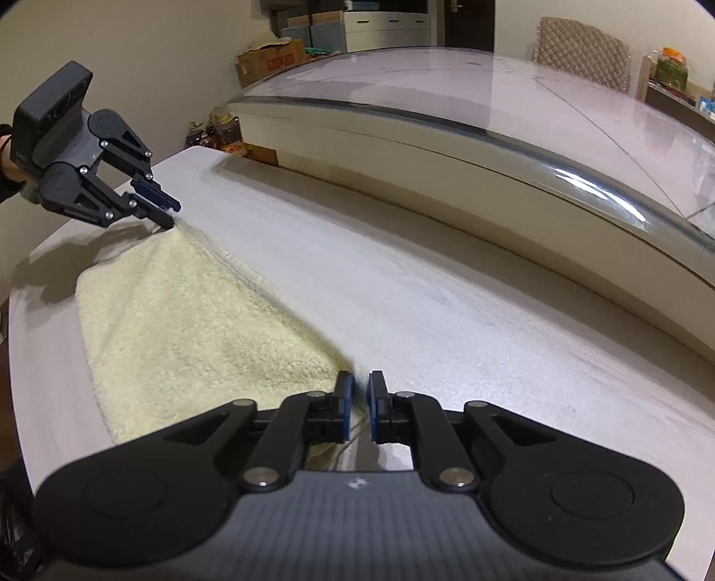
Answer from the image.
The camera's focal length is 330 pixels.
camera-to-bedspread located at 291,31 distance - Can't see any bedspread
